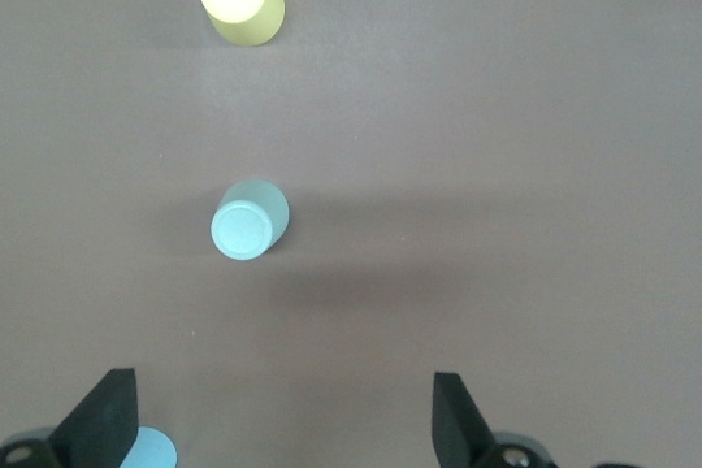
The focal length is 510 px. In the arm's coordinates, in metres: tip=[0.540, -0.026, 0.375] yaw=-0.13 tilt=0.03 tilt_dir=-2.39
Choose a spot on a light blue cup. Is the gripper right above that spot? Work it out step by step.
Light blue cup: at (248, 224)
Spot straight below the gripper: (316, 207)
Gap right in the image ~ -0.059 m
Gap up in the image ~ -0.002 m
Image right, in the arm's axes = (cos(yaw), sin(yaw)) = (cos(-0.13), sin(-0.13)) = (0.992, -0.130)
Image up, in the arm's axes = (-sin(yaw), cos(yaw)) = (0.130, 0.992)
Move = gap right * image right + gap up * image up = -0.059 * (0.992, -0.130) + (-0.002) * (0.130, 0.992) = (-0.059, 0.006) m
Goal = tip + move = (0.540, -0.026) + (-0.059, 0.006) = (0.481, -0.020) m
Distance to move = sqrt((-0.059)**2 + 0.006**2) = 0.059 m
Lined up (within 0.02 m)? 0.059 >= 0.02, so no
